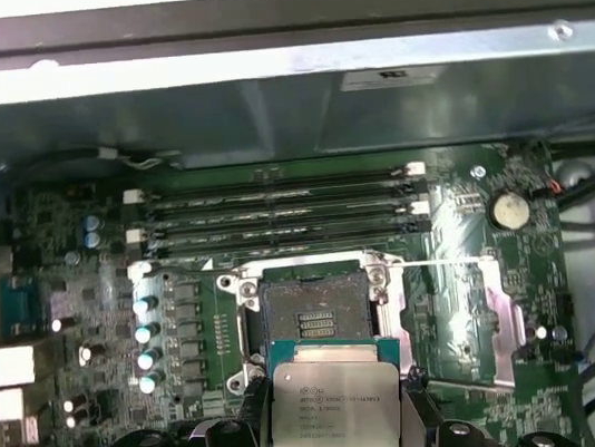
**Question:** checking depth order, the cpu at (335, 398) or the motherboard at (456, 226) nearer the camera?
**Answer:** The cpu

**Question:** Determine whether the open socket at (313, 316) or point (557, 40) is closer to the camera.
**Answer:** Point (557, 40)

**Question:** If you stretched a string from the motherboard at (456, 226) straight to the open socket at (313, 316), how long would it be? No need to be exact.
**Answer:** 9 cm

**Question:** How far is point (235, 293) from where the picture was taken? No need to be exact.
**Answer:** 24 cm

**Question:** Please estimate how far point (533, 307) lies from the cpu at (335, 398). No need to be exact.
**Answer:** 15 cm

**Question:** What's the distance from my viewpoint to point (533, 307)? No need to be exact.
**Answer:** 24 cm

